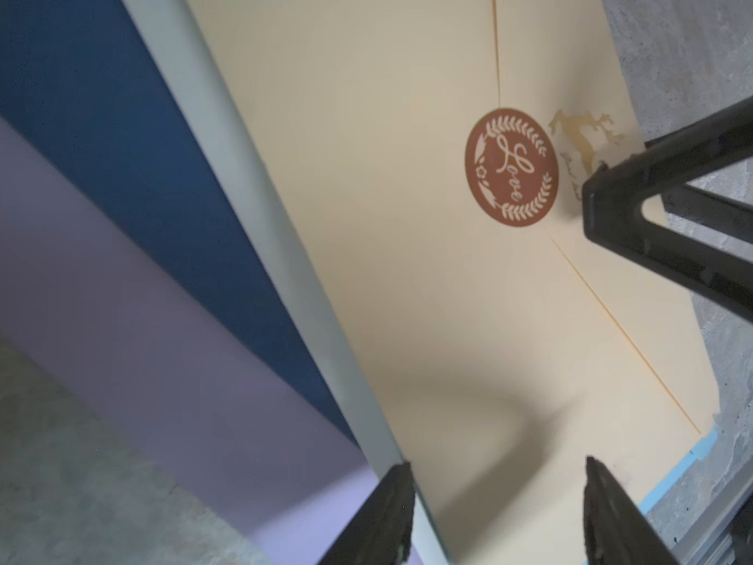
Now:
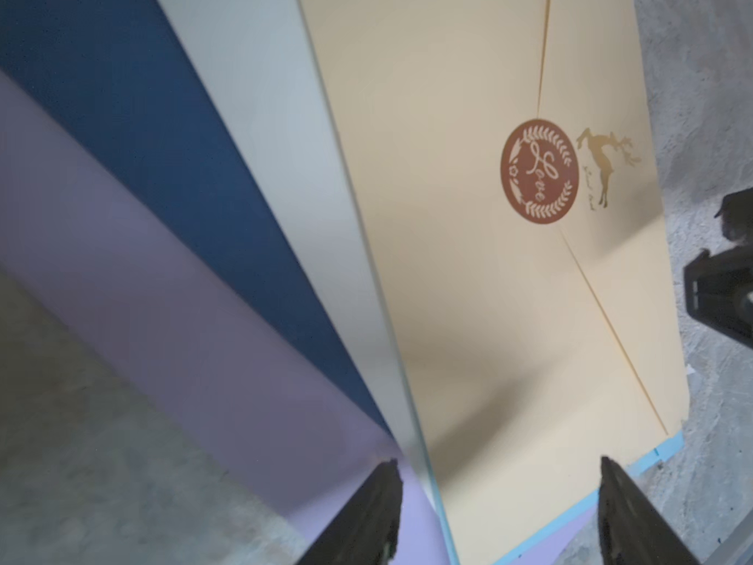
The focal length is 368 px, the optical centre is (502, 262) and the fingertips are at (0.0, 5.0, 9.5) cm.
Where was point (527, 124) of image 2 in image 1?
[489, 116]
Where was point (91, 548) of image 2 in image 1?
out of view
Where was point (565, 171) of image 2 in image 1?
[541, 162]
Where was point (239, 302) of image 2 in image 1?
[194, 306]
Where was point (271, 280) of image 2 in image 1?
[228, 284]
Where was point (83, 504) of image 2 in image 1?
[8, 523]
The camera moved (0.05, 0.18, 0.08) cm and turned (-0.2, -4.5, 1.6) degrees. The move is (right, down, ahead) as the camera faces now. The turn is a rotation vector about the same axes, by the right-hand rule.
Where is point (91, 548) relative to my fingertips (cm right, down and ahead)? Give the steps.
Same point in image 1: out of view, so can't triangulate
Depth by eye ≈ 8.5 cm
Right of the camera ≈ -9.6 cm
Down from the camera ≈ 6.2 cm
Offset = (right, down, depth) − fingertips = (-9.6, 6.2, 8.5) − (0.0, 5.0, 9.5) = (-9.6, 1.2, -1.0) cm
Would closing now pinch that exact spot? no
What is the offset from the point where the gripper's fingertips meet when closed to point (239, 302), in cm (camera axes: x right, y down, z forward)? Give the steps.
Same point in image 1: (194, 306)
Lens distortion: small
Corrected for the turn = (194, 306) rotated by (0.2, 4.5, -1.6) degrees = (242, 310)
Parallax in y = 310 − 302 = 8 px, too small to triangulate
Depth by eye ≈ 9.3 cm
Right of the camera = (x − centre x) × depth ÷ focal length = (239 − 502) × 9.3 ÷ 368 = -6.6 cm
Down from the camera = (y − centre y) × depth ÷ focal length = (302 − 262) × 9.3 ÷ 368 = 1.0 cm
Offset = (right, down, depth) − fingertips = (-6.6, 1.0, 9.3) − (0.0, 5.0, 9.5) = (-6.6, -4.0, -0.2) cm
Would closing now pinch that exact spot? no
